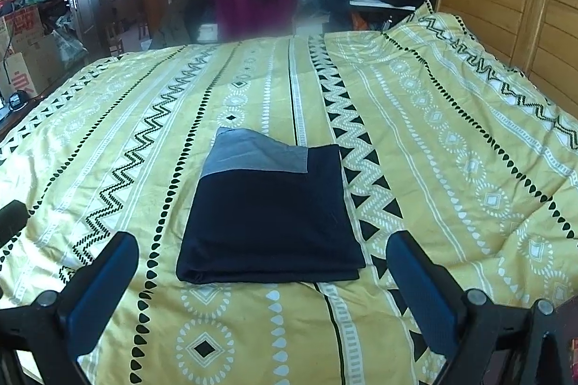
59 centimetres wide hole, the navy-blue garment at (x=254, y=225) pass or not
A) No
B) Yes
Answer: B)
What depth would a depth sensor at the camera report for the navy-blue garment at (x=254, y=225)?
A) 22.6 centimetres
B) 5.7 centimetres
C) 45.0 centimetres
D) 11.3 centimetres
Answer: C)
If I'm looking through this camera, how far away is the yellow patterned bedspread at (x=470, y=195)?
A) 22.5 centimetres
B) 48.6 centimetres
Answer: B)
